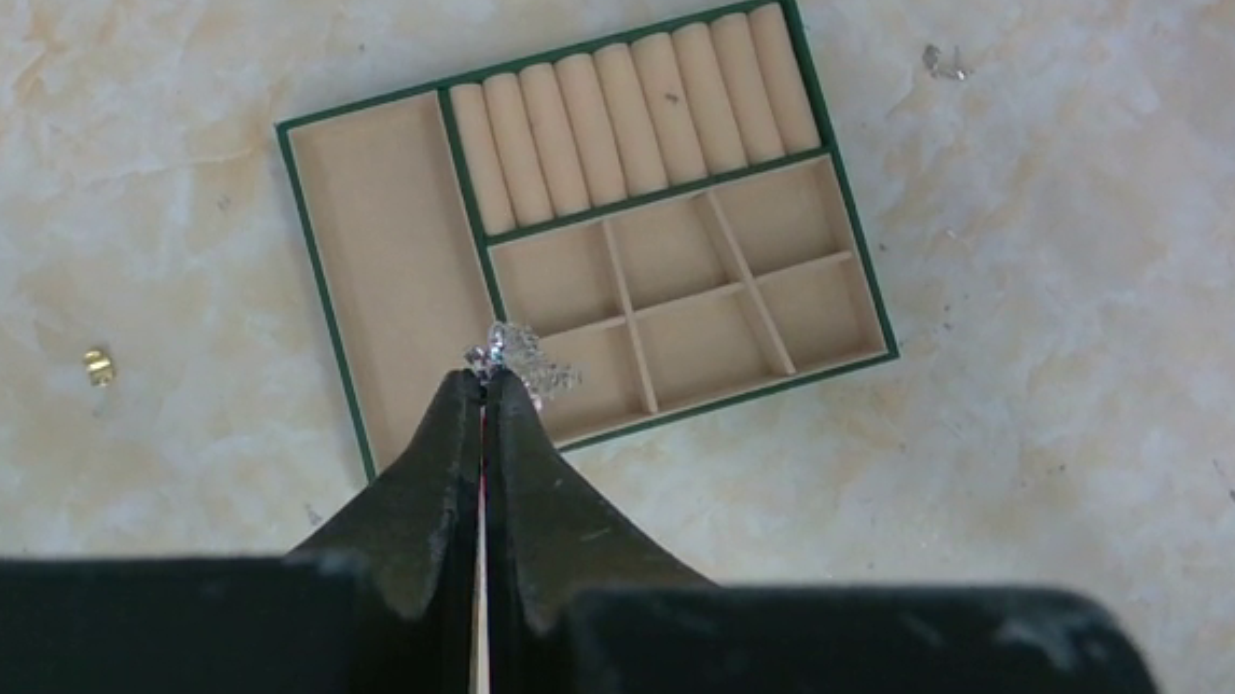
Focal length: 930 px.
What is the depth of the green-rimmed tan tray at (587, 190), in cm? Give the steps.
Physical size ≈ 21.8 cm
Edge pixels: (323, 312), (844, 175)
Apparent size = √((844 - 323)² + (312 - 175)²) = 539 px
Distance = focal length × physical size / apparent size = 930 × 21.8 / 539 = 37.6 cm
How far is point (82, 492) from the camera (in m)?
0.381
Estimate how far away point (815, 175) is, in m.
0.387
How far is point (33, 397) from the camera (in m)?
0.383
